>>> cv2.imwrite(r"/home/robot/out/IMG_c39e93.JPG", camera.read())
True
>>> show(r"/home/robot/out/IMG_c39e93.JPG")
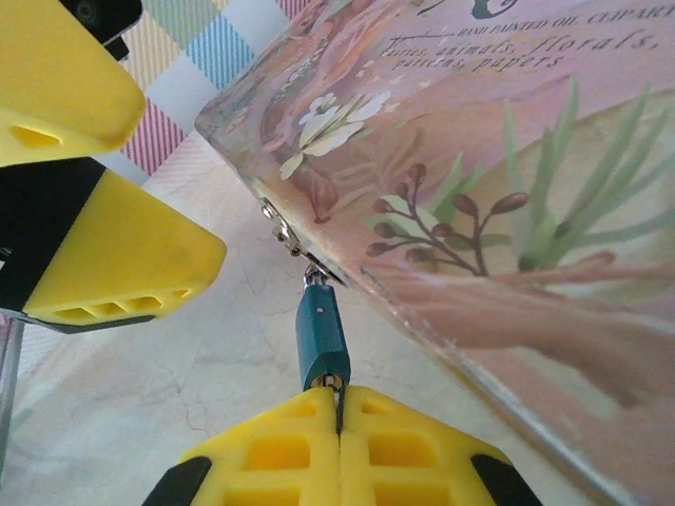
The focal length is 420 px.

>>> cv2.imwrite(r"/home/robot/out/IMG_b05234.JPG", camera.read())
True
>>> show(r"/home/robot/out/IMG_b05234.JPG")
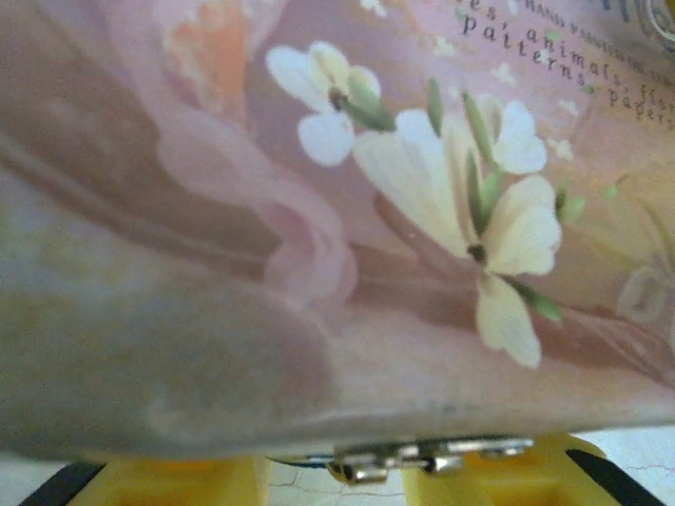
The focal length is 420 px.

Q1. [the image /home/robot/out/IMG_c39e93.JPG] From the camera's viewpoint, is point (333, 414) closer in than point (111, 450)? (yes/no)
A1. Yes.

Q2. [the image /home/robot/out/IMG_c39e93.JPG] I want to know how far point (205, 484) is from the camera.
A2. Maybe 5.7 cm.

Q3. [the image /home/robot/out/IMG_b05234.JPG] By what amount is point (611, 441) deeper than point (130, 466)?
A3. It's 10.7 cm farther away.

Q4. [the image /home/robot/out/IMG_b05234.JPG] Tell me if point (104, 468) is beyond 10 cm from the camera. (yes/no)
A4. No.

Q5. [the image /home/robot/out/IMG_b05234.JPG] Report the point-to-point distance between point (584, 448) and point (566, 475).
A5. Close to 1.1 cm.

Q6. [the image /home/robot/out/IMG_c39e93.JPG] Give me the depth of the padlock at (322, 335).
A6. I'd estimate 10.0 cm.

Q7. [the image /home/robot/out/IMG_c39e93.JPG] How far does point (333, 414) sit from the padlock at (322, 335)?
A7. Just about 2.5 cm.

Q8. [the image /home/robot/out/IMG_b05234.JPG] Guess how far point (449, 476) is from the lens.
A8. About 5.8 cm.

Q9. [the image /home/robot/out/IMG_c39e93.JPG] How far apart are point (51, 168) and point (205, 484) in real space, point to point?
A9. Somewhere around 13.8 cm.

